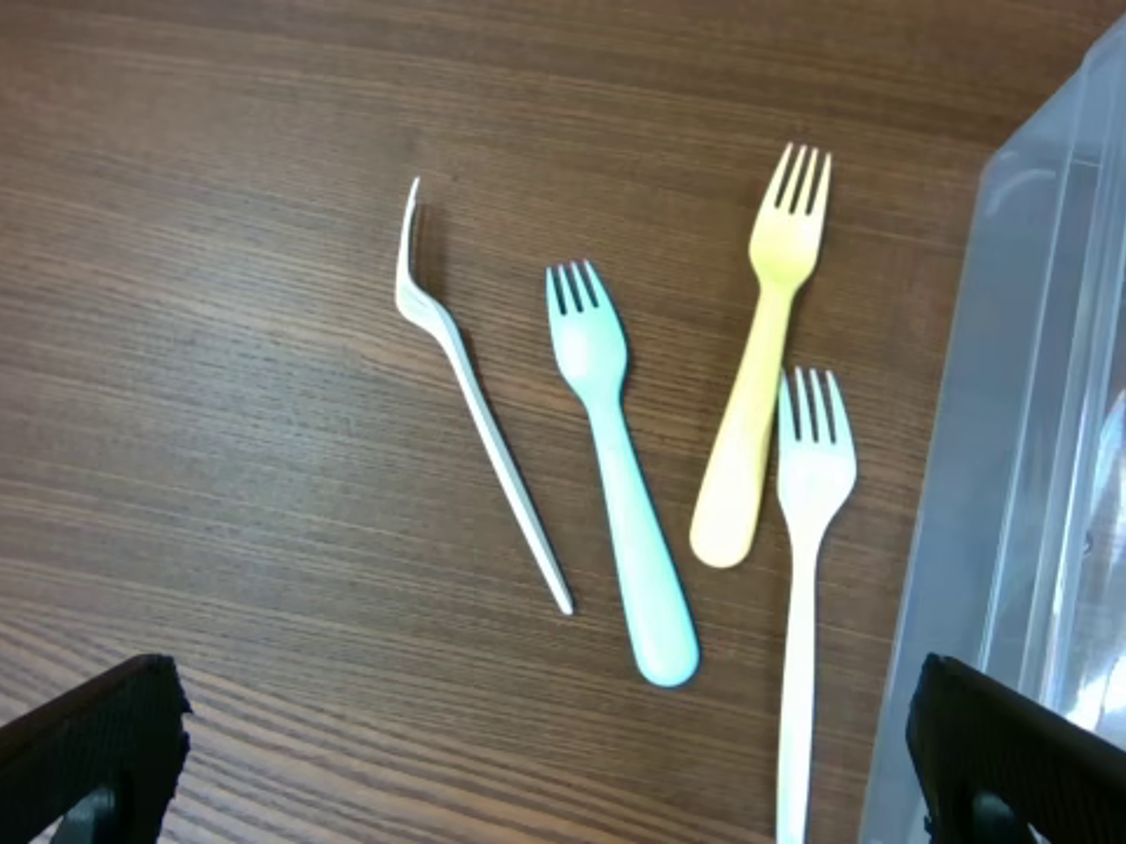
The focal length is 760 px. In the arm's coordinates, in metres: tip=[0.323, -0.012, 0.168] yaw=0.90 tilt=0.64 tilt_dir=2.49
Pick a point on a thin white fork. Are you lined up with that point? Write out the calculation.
Thin white fork: pixel (817, 453)
Going straight down, the gripper lands at: (556, 611)
Offset right in the picture ≈ 0.090 m
Offset up in the picture ≈ 0.055 m
Picture right, in the arm's axes = (cos(yaw), sin(yaw)) = (cos(0.90), sin(0.90)) = (0.622, 0.783)
Picture up, in the arm's axes = (-sin(yaw), cos(yaw)) = (-0.783, 0.622)
Move = offset right * picture right + offset up * picture up = 0.090 * (0.622, 0.783) + 0.055 * (-0.783, 0.622) = (0.013, 0.105) m
New position = tip + move = (0.323, -0.012) + (0.013, 0.105) = (0.336, 0.093) m
Distance to move = sqrt(0.013^2 + 0.105^2) = 0.106 m
Lined up (within 0.02 m)? 0.106 >= 0.02, so no
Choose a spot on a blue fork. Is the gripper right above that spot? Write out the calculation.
Blue fork: pixel (582, 315)
Going straight down, the gripper lands at: (556, 611)
Offset right in the picture ≈ 0.009 m
Offset up in the picture ≈ 0.105 m
Picture right, in the arm's axes = (cos(yaw), sin(yaw)) = (cos(0.90), sin(0.90)) = (0.622, 0.783)
Picture up, in the arm's axes = (-sin(yaw), cos(yaw)) = (-0.783, 0.622)
Move = offset right * picture right + offset up * picture up = 0.009 * (0.622, 0.783) + 0.105 * (-0.783, 0.622) = (-0.077, 0.072) m
New position = tip + move = (0.323, -0.012) + (-0.077, 0.072) = (0.246, 0.060) m
Distance to move = sqrt((-0.077)^2 + 0.072^2) = 0.105 m
Lined up (within 0.02 m)? 0.105 >= 0.02, so no
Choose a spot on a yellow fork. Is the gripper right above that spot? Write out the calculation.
Yellow fork: pixel (791, 219)
Going straight down, the gripper lands at: (556, 611)
Offset right in the picture ≈ 0.088 m
Offset up in the picture ≈ 0.145 m
Picture right, in the arm's axes = (cos(yaw), sin(yaw)) = (cos(0.90), sin(0.90)) = (0.622, 0.783)
Picture up, in the arm's axes = (-sin(yaw), cos(yaw)) = (-0.783, 0.622)
Move = offset right * picture right + offset up * picture up = 0.088 * (0.622, 0.783) + 0.145 * (-0.783, 0.622) = (-0.059, 0.159) m
New position = tip + move = (0.323, -0.012) + (-0.059, 0.159) = (0.264, 0.147) m
Distance to move = sqrt((-0.059)^2 + 0.159^2) = 0.170 m
Lined up (within 0.02 m)? 0.170 >= 0.02, so no
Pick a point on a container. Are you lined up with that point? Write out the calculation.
Container: pixel (1103, 563)
Going straight down, the gripper lands at: (556, 611)
Offset right in the picture ≈ 0.195 m
Offset up in the picture ≈ 0.017 m
Picture right, in the arm's axes = (cos(yaw), sin(yaw)) = (cos(0.90), sin(0.90)) = (0.622, 0.783)
Picture up, in the arm's axes = (-sin(yaw), cos(yaw)) = (-0.783, 0.622)
Move = offset right * picture right + offset up * picture up = 0.195 * (0.622, 0.783) + 0.017 * (-0.783, 0.622) = (0.108, 0.163) m
New position = tip + move = (0.323, -0.012) + (0.108, 0.163) = (0.431, 0.151) m
Distance to move = sqrt(0.108^2 + 0.163^2) = 0.196 m
Lined up (within 0.02 m)? 0.196 >= 0.02, so no
